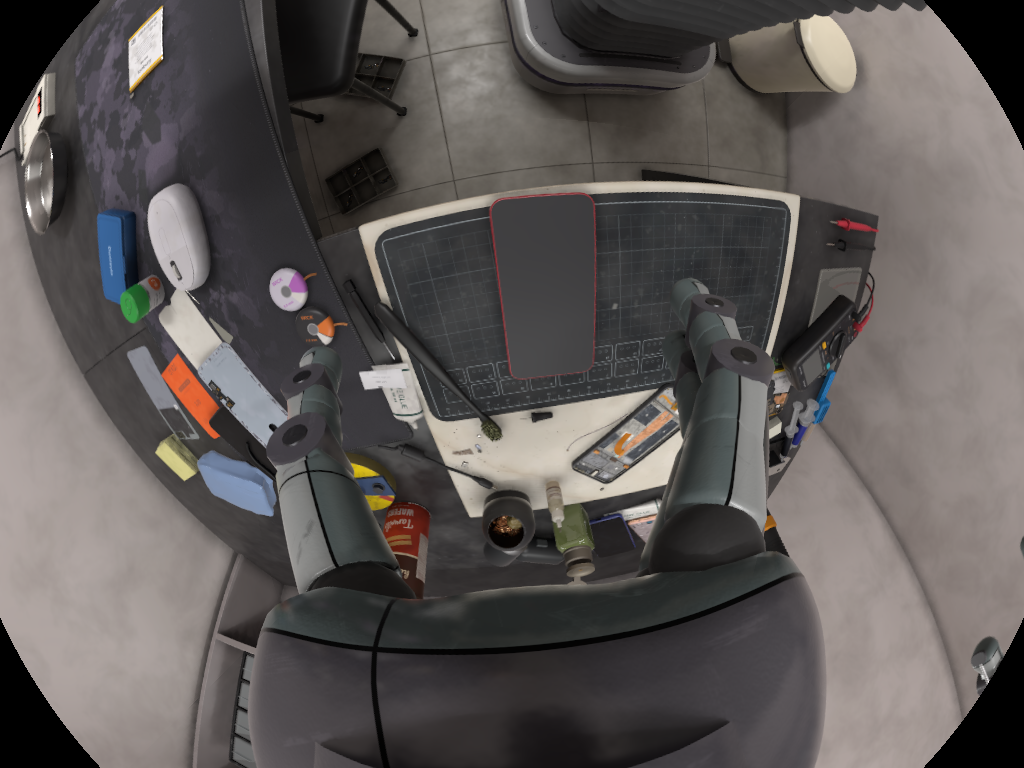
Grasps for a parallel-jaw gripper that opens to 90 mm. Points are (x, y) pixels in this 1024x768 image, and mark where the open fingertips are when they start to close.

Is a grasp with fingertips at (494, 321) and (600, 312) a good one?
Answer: Yes

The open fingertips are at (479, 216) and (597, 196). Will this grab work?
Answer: No

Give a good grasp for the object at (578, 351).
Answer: [[490, 296], [601, 286]]

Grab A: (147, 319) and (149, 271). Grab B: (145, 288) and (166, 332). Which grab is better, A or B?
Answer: A

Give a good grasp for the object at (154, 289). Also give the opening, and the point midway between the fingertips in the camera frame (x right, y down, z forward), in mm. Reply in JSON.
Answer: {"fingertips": [[138, 271], [156, 317]], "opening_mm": 57, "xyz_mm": [-391, -96, 202]}

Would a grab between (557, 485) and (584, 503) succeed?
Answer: No

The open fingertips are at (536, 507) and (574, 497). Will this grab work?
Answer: Yes

